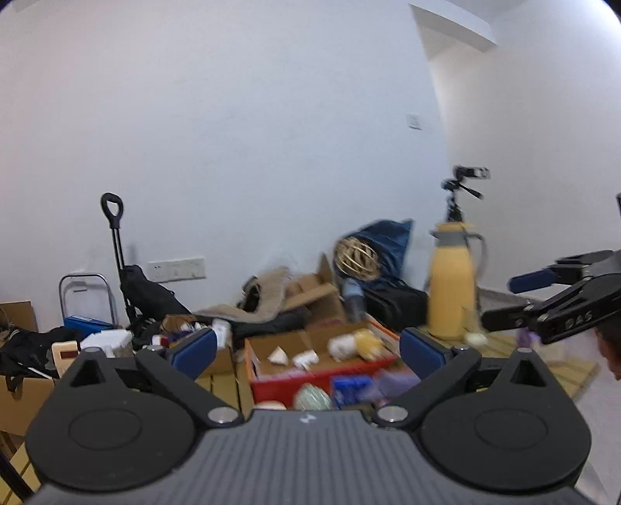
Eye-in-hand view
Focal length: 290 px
Operator: quick check: point <343, 143> or the tall smooth yellow jug at <452, 284> closer to cam?
Options: point <343, 143> | the tall smooth yellow jug at <452, 284>
Robot: the tall smooth yellow jug at <452, 284>
Operator: quick check: point <261, 171> or point <528, 136> closer to cam?
Options: point <528, 136> | point <261, 171>
Robot: point <261, 171>
Operator: quick check: point <209, 91> or point <341, 78> closer to cam?
Options: point <341, 78> | point <209, 91>
Robot: point <209, 91>
Operator: quick check: point <417, 194> or point <525, 206> closer to cam?
Options: point <417, 194> | point <525, 206>
Robot: point <417, 194>
Operator: How far is the tall smooth yellow jug at <452, 284> located from point <261, 171>?
Options: 6.8 feet | 4.5 feet | 3.0 feet | 2.0 feet
Robot: 3.0 feet
